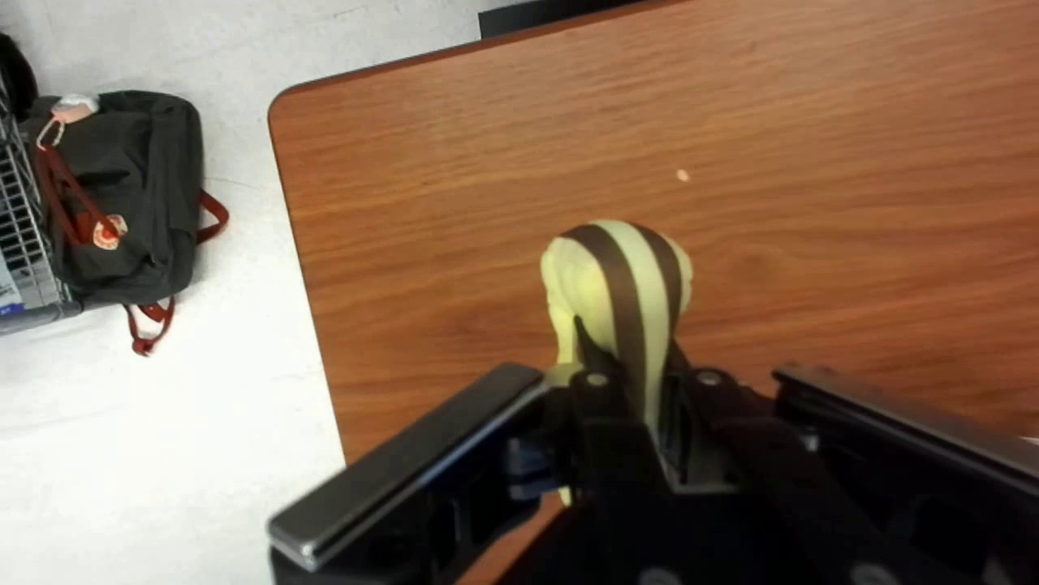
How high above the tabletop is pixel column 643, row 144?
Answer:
0.0cm.
